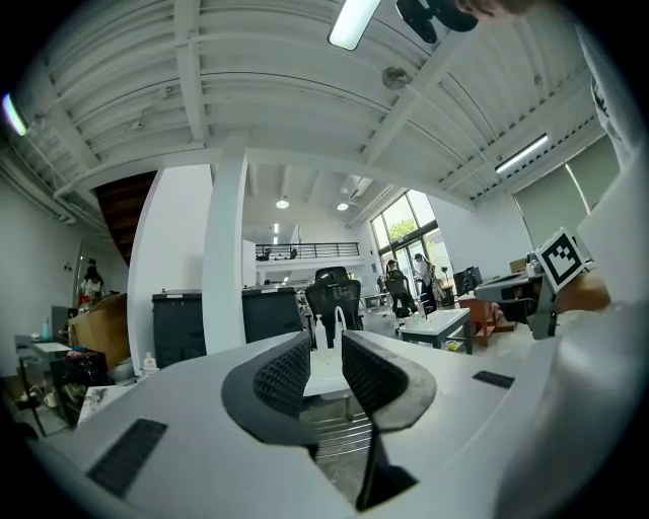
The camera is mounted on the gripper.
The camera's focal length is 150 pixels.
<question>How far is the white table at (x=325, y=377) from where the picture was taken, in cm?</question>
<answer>69.9</answer>
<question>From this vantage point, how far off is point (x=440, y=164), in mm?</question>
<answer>2081</answer>
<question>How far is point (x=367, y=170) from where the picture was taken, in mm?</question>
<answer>1847</answer>
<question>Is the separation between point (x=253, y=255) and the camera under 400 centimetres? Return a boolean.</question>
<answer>True</answer>
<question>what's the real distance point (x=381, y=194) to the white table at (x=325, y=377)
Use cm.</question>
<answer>633.2</answer>
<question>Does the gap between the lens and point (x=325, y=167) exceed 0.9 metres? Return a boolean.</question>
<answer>True</answer>
